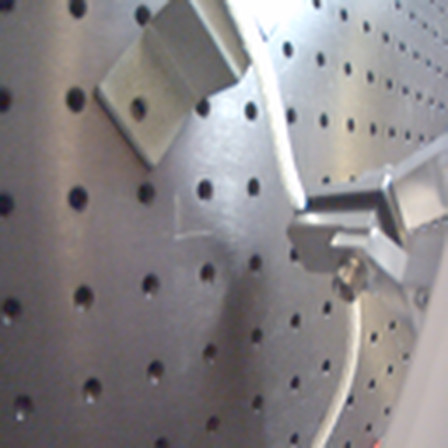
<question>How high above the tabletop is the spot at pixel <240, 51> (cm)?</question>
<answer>2.8 centimeters.</answer>
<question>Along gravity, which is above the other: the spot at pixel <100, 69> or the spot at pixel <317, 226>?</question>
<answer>The spot at pixel <317, 226>.</answer>
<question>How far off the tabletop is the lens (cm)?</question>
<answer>12.1 centimeters.</answer>
